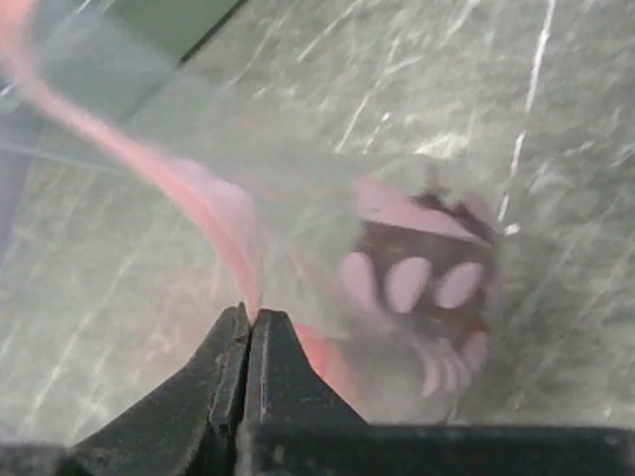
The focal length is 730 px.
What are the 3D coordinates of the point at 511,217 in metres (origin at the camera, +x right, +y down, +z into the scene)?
(0.119, -0.012, 0.456)

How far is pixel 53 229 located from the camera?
0.696 meters

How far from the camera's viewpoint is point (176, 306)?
23.04 inches

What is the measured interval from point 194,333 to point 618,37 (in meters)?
0.361

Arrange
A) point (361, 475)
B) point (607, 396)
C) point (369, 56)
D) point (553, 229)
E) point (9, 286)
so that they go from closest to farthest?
point (361, 475), point (607, 396), point (553, 229), point (369, 56), point (9, 286)

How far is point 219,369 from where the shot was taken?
4.20 inches

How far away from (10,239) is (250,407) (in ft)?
2.322

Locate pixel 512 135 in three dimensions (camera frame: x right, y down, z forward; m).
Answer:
(0.123, -0.065, 0.469)

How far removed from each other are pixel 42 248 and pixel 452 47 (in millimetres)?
430

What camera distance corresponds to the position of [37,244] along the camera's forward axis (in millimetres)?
704

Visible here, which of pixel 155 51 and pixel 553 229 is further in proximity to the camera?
pixel 155 51

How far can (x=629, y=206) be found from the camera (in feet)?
1.380

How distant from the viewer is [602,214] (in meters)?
0.428

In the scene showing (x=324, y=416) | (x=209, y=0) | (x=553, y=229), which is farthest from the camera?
(x=209, y=0)

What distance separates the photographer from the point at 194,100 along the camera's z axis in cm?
62.1

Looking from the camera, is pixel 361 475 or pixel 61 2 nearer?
pixel 361 475

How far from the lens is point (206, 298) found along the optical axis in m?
0.571

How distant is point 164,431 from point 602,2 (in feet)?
1.493

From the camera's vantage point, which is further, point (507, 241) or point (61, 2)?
point (61, 2)

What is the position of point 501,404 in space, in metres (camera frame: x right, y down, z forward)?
(0.106, 0.097, 0.430)

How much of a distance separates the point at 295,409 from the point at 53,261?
644 millimetres

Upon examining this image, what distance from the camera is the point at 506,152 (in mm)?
468

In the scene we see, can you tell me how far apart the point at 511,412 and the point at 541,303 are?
66 mm
